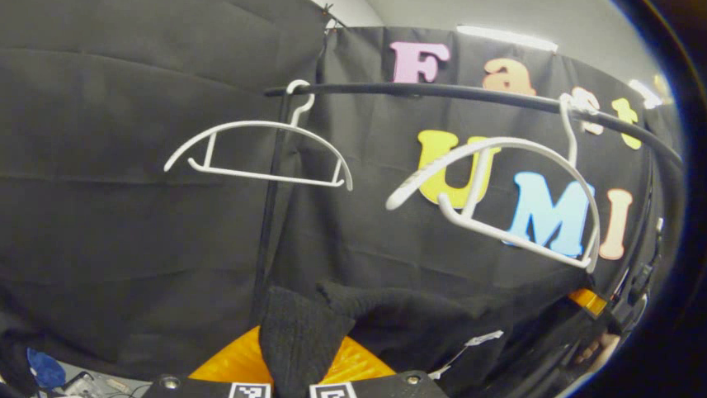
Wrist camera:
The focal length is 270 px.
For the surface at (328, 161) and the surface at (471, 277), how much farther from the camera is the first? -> It's 36.4 centimetres deeper.
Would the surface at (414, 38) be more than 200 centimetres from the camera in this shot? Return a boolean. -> False
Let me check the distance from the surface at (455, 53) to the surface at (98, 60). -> Estimated: 142.5 centimetres.
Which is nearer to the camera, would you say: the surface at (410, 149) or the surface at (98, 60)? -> That's the surface at (98, 60).
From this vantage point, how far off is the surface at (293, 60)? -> Around 108.7 centimetres.
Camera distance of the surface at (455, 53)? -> Somewhere near 102.5 centimetres.
